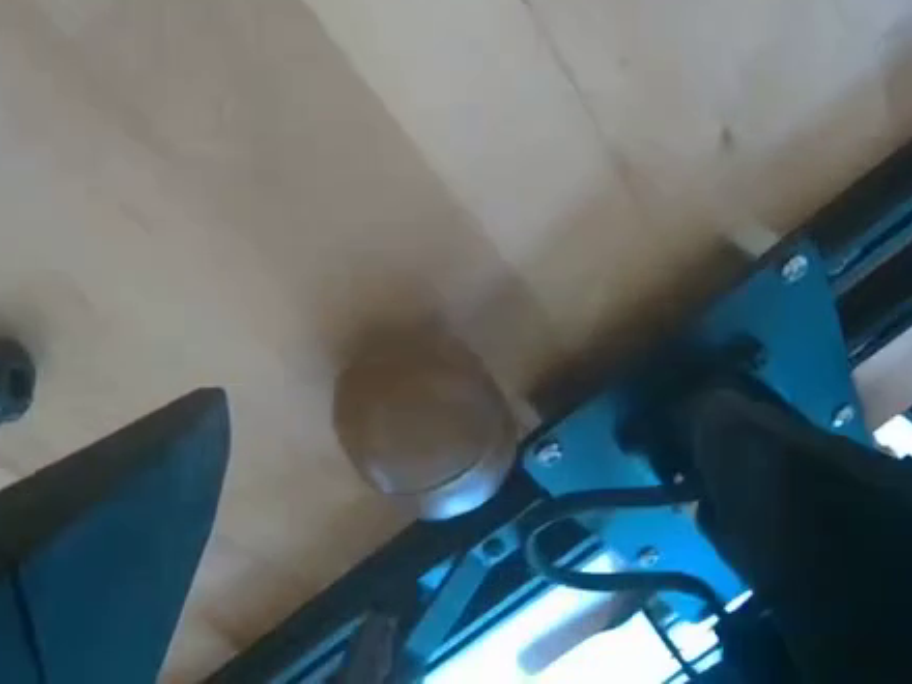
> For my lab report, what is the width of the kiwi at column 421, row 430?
I'd put it at 4.7 centimeters.
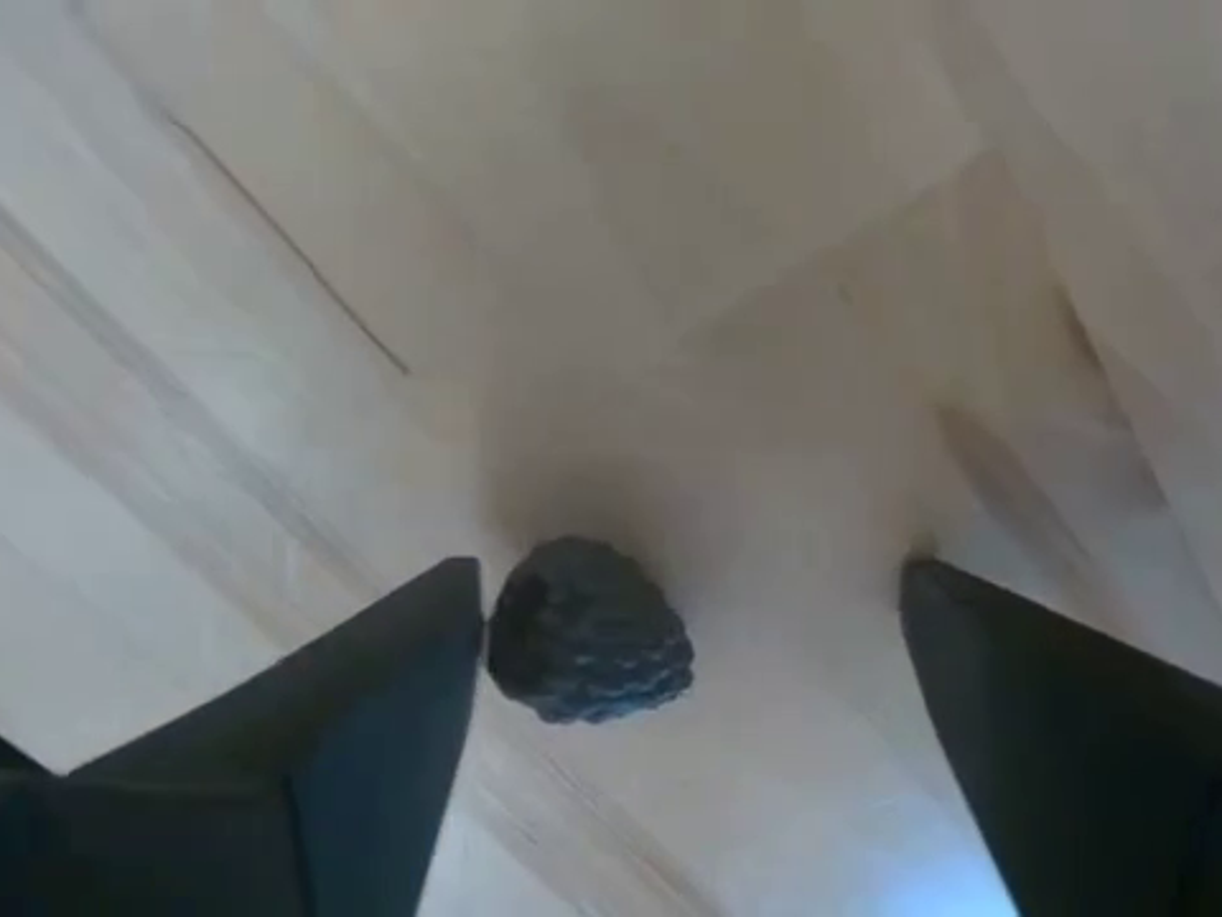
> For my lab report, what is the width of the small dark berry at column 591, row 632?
I'd put it at 2.4 centimeters.
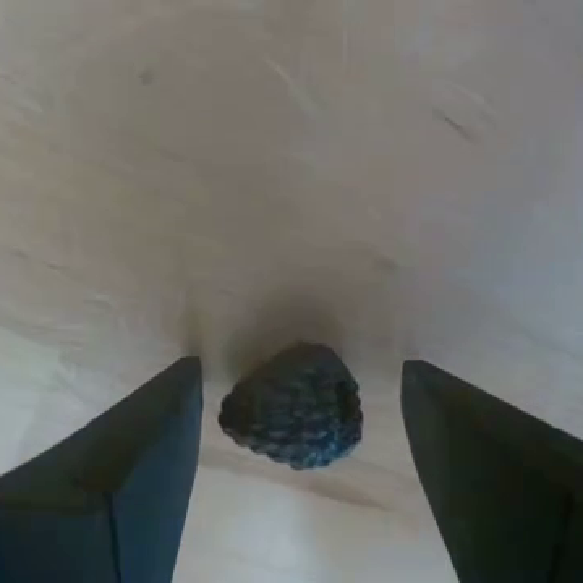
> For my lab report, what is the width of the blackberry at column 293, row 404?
I'd put it at 2.5 centimeters.
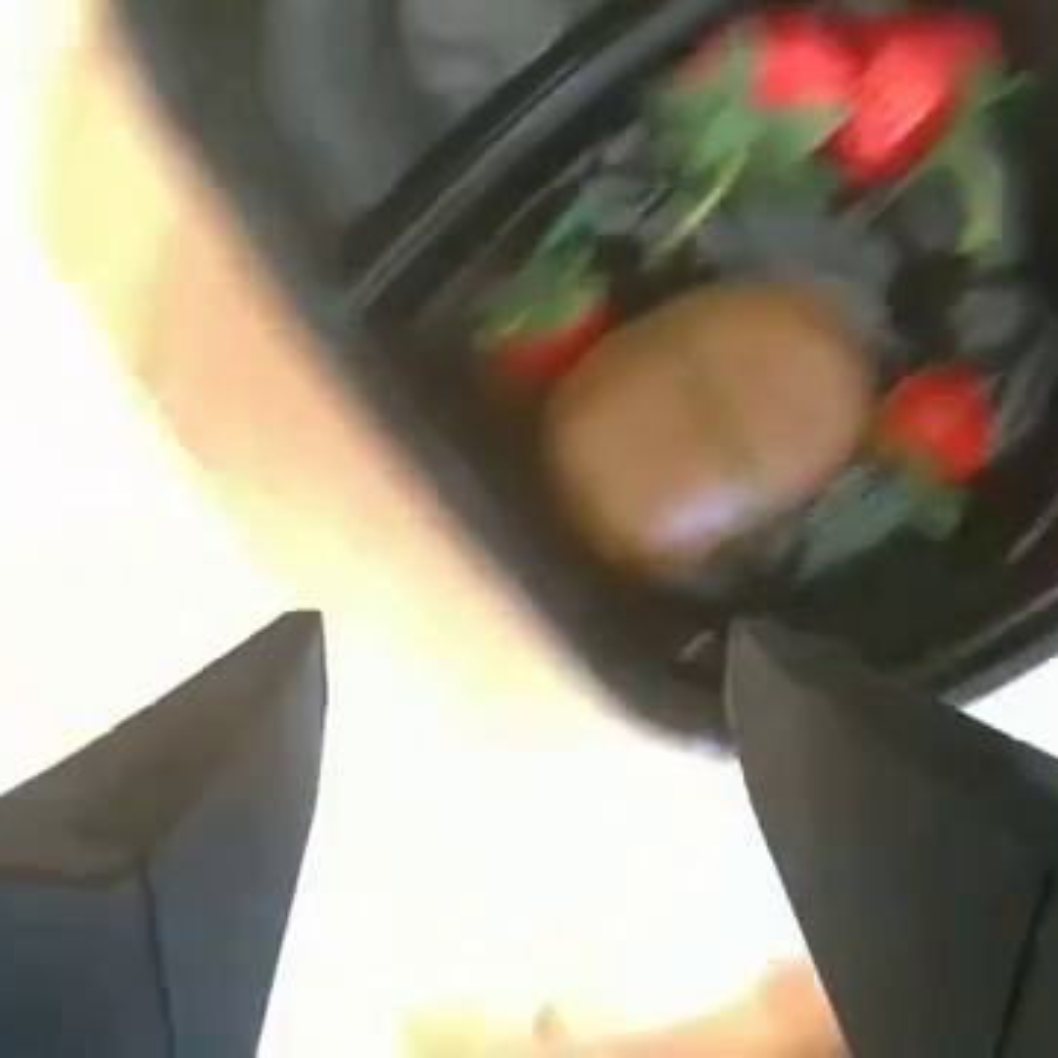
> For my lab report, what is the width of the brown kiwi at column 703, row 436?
I'd put it at 6.6 centimeters.
